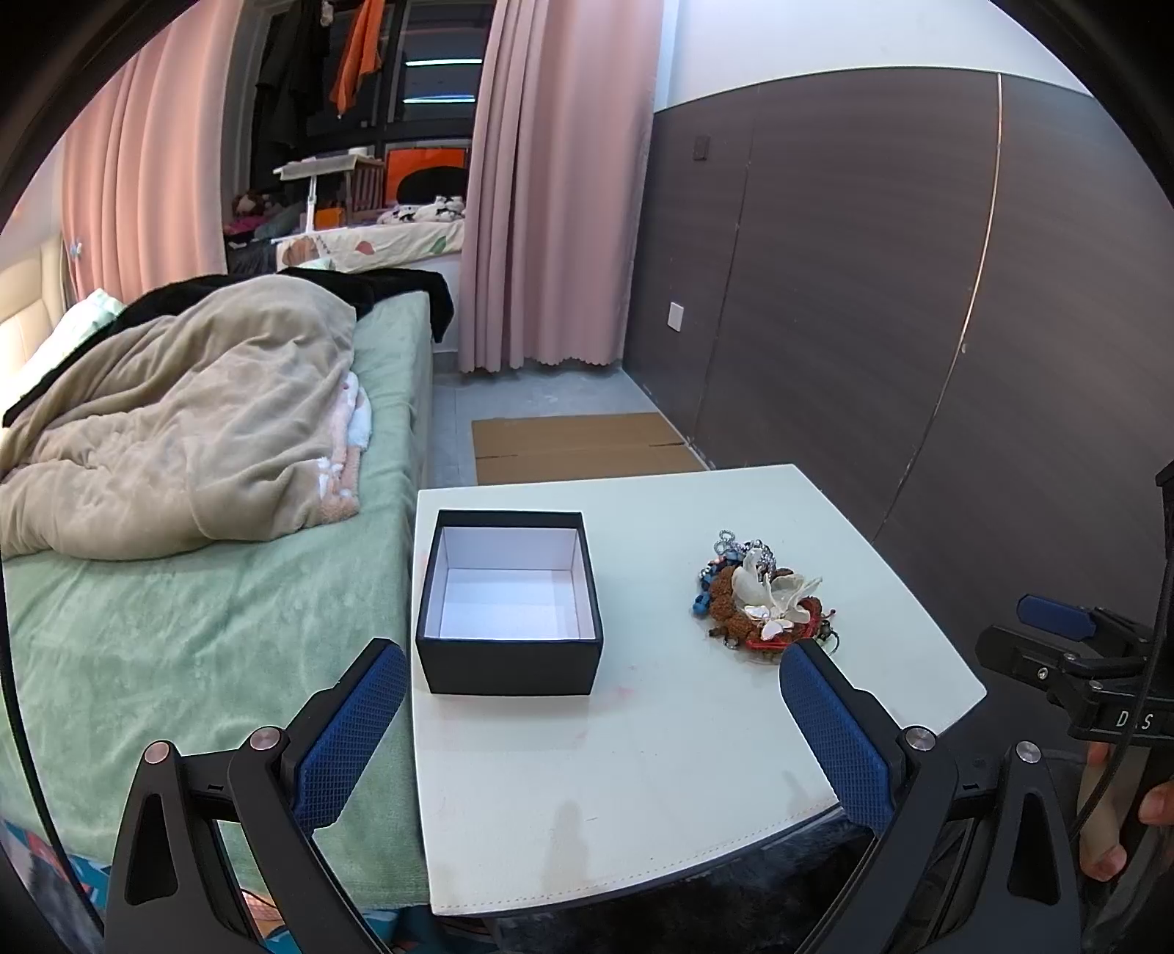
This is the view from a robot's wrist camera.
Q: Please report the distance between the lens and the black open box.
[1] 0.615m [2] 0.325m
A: 2
